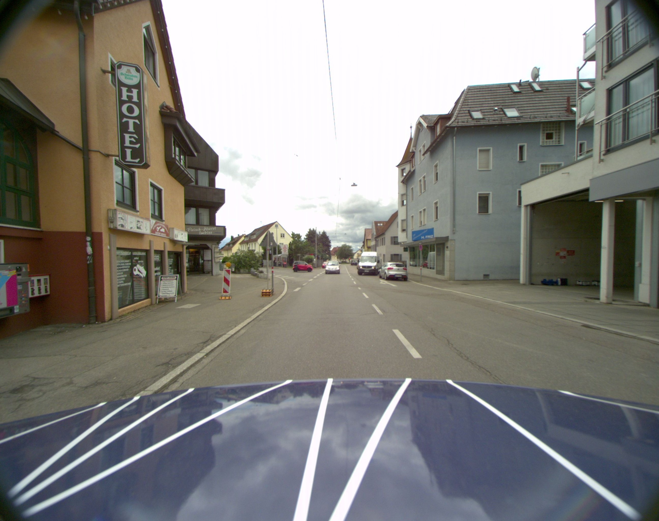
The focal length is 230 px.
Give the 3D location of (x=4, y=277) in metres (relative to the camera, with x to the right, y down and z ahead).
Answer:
(-6.27, 0.28, 4.44)

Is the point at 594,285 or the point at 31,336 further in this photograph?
the point at 594,285

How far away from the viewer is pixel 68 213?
5587 mm

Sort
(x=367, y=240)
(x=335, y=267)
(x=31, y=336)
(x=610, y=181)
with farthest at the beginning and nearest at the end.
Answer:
(x=367, y=240) → (x=335, y=267) → (x=610, y=181) → (x=31, y=336)

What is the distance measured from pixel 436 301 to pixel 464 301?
1425 millimetres

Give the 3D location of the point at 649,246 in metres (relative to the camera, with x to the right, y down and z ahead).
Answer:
(10.76, -0.56, 7.80)

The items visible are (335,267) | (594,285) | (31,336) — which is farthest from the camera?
(335,267)

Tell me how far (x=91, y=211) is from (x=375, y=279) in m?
17.9

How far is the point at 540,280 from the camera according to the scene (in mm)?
13188

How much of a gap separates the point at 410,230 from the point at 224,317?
23.4 metres

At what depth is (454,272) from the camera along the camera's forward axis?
53.9ft

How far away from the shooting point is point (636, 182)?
685 centimetres

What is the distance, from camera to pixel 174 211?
35.1 feet

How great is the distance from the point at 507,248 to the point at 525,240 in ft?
10.9

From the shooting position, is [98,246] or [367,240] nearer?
[98,246]

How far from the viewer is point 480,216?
53.2 ft

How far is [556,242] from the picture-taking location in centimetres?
1305

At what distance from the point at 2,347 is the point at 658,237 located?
17.8 m

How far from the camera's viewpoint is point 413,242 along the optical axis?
25.5 metres

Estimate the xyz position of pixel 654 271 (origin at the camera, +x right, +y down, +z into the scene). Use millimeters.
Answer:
(10758, 278, 7697)

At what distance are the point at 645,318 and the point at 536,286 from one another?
6.90m

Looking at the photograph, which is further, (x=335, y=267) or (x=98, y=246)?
(x=335, y=267)

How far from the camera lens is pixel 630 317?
6748mm
